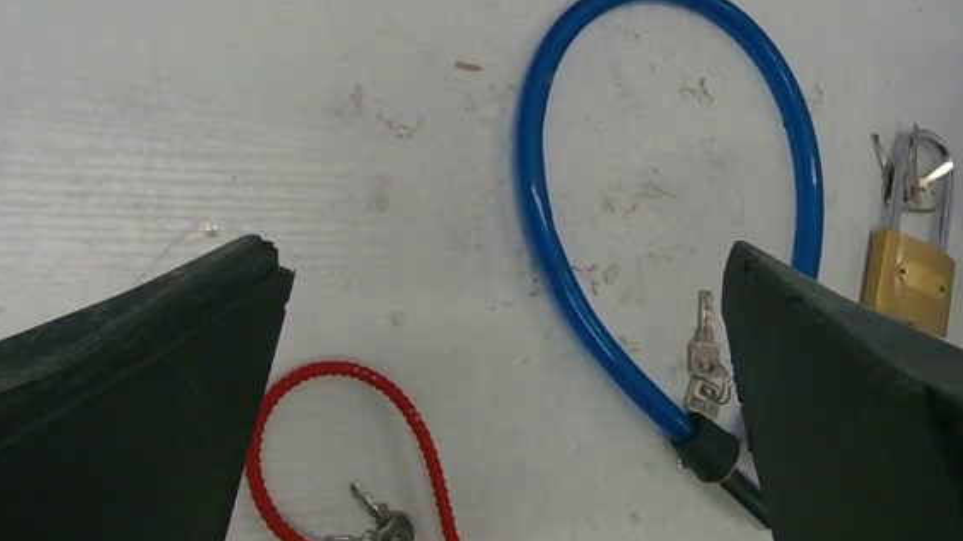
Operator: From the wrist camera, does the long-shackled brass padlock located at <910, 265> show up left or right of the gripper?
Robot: Right
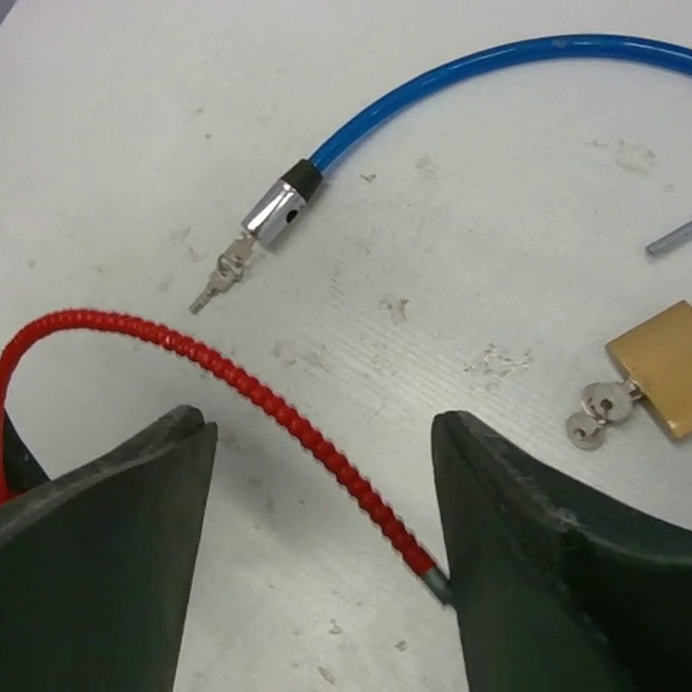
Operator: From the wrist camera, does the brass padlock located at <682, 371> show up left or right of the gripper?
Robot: Right
